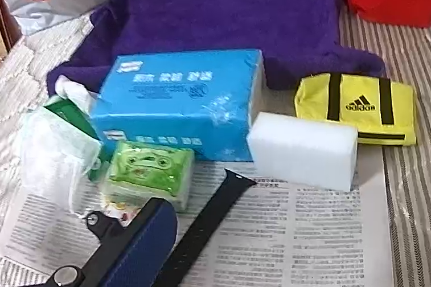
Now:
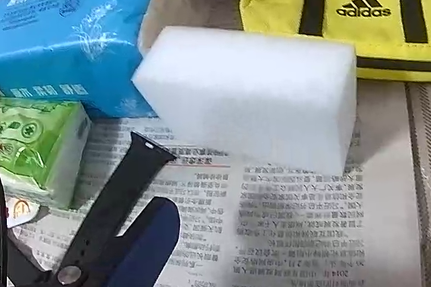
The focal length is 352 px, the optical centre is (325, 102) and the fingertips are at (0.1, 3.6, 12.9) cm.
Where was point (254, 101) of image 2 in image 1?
[309, 154]
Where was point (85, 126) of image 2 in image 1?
[192, 164]
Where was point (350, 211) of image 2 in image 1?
[354, 208]
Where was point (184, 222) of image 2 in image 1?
[264, 216]
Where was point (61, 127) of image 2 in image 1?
[184, 162]
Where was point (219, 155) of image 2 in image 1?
[282, 182]
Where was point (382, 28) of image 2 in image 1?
[370, 116]
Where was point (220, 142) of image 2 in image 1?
[285, 175]
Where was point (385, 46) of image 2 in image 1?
[372, 126]
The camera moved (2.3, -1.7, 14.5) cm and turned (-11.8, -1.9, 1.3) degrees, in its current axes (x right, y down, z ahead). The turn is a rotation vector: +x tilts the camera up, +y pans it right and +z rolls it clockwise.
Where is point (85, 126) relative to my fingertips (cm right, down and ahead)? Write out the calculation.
Same point in image 1: (192, 164)
Lens distortion: too large to triangulate
Depth ≈ 15.6 cm
Right of the camera ≈ -12.9 cm
Down from the camera ≈ 1.3 cm
Offset = (right, down, depth) - fingertips = (-12.9, 1.3, 15.6) - (0.1, 3.6, 12.9) = (-13.0, -2.3, 2.7) cm
Would the fingertips close on that exact spot? no
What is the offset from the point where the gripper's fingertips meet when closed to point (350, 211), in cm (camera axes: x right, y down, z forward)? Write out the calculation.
Same point in image 1: (354, 208)
Lens distortion: small
Without the rotation = (354, 208) rotated by (11.8, 1.9, -1.3) degrees = (366, 132)
Disparity in y = 132 - 211 = -79 px
Pixels from centre = 132 - 102 = 30 px
Depth = (focal length × move down - pixels from centre × move ahead) / disparity = (352 × (-1.7) - 30 × 14.5) / (-79) = (-598.4 - 435) / (-79) = -1033.4 / (-79) = 13.1 cm
Right of the camera ≈ 1.0 cm
Down from the camera ≈ 4.2 cm
Offset = (right, down, depth) - fingertips = (1.0, 4.2, 13.1) - (0.1, 3.6, 12.9) = (0.9, 0.6, 0.2) cm
Would the fingertips close on that exact spot? yes
